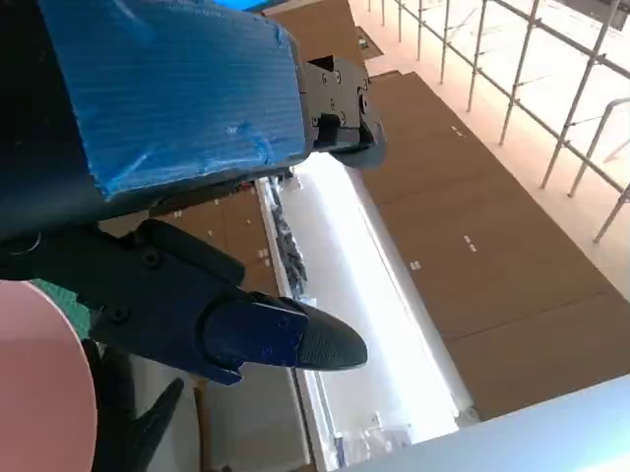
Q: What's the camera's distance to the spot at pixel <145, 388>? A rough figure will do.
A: 1.3 m or so.
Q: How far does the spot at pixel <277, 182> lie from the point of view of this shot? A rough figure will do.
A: Maybe 3.4 m.
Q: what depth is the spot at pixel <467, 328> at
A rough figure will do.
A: Maybe 1.8 m.
